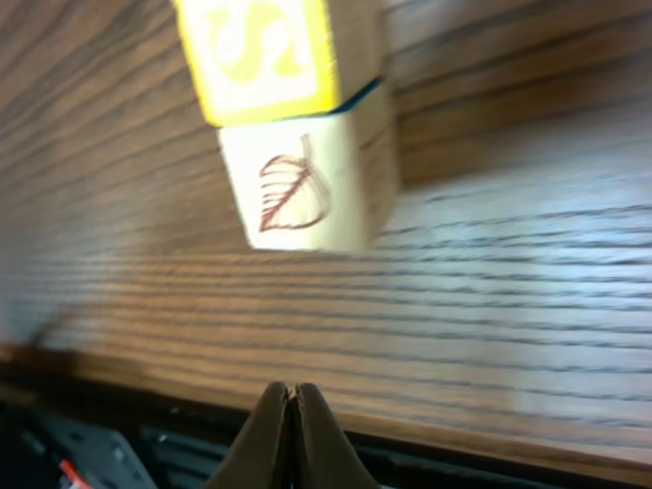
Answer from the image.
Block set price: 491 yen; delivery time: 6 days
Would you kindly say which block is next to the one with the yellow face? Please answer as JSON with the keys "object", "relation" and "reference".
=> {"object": "cream block with a leaf drawing", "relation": "next to", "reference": "yellow-faced block"}
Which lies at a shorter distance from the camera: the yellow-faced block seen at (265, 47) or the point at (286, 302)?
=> The yellow-faced block seen at (265, 47)
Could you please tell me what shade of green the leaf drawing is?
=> It's reddish-brown, not green.
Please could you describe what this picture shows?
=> Two blocks, one with a yellow face and a letter and one cream with a leaf drawing, sit together on a wood-grain surface, with dark gripper fingers at the bottom edge.
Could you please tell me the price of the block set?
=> 491 yen
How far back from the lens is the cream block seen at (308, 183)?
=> 0.093 metres
